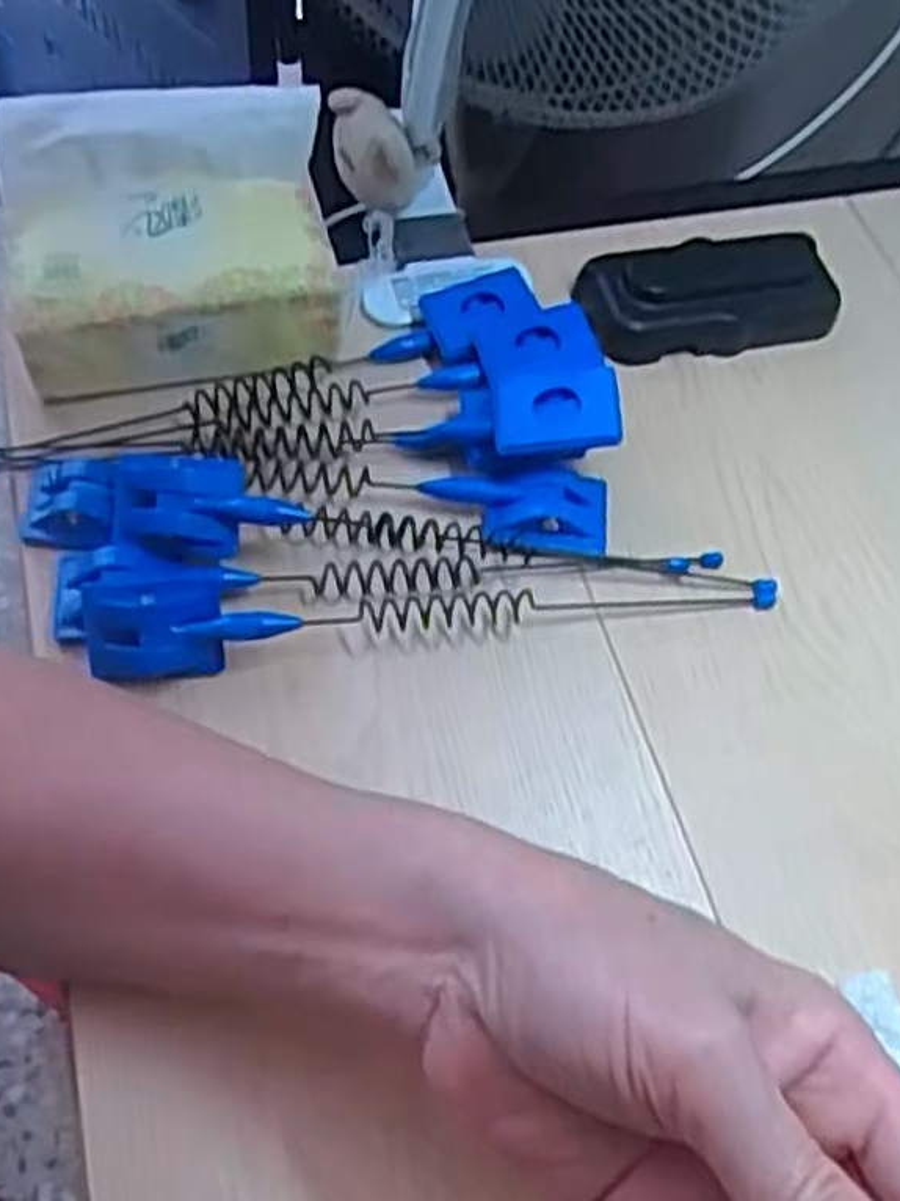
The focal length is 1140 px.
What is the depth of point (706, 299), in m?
0.472
